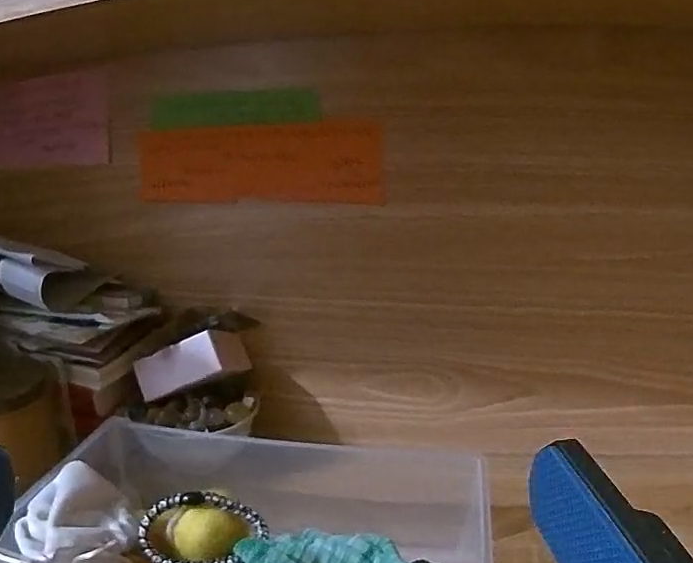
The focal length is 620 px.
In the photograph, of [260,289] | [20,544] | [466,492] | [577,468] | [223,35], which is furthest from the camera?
[260,289]

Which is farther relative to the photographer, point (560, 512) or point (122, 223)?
point (122, 223)

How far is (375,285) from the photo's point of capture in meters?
0.488

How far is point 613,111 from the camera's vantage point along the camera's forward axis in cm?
42.0

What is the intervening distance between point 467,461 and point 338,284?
18.7 centimetres

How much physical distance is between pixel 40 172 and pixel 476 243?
1.289 feet

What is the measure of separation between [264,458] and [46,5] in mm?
298

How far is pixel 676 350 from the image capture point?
451mm

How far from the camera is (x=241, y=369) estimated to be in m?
0.492

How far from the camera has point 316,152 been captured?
0.471m

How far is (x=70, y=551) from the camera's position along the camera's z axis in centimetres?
25.4

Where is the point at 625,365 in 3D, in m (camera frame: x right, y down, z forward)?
(0.227, 0.067, 0.463)

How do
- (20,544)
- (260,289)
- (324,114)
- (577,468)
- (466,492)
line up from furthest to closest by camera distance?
(260,289), (324,114), (466,492), (20,544), (577,468)

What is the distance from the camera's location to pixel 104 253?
528 millimetres

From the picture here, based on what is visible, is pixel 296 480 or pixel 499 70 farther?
pixel 499 70

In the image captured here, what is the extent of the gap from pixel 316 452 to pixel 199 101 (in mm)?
290

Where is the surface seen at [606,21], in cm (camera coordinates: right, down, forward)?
(18.3, -17.5, 37.2)

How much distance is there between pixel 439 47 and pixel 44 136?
35.7cm

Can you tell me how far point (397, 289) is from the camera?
486 mm

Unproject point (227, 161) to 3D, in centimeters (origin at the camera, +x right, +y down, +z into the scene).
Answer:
(-9.5, -9.7, 48.6)

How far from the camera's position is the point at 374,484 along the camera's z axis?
37.9 cm

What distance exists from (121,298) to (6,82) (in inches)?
9.73

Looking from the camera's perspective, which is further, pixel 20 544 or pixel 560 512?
pixel 20 544
